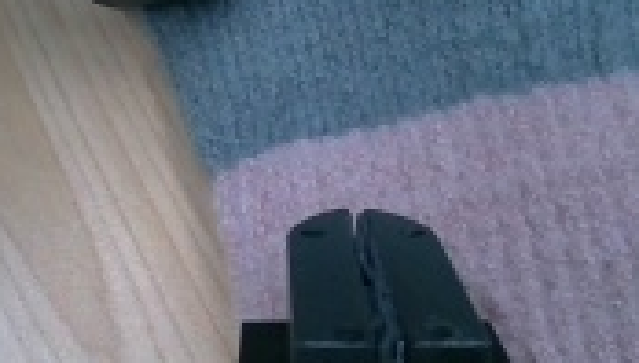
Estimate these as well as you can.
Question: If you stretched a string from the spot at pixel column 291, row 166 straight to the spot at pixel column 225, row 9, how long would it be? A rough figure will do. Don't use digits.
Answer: four centimetres

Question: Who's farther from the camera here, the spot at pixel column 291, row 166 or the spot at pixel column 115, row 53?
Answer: the spot at pixel column 115, row 53

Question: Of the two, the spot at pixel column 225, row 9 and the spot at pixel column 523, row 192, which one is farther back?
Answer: the spot at pixel column 225, row 9

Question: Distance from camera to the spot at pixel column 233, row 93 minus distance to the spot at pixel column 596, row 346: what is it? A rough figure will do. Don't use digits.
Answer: four centimetres

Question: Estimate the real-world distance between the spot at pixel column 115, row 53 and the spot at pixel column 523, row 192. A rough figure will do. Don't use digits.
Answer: eight centimetres

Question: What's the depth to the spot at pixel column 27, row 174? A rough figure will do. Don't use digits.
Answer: fourteen centimetres

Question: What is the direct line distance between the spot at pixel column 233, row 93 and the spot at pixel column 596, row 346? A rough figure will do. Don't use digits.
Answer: seven centimetres

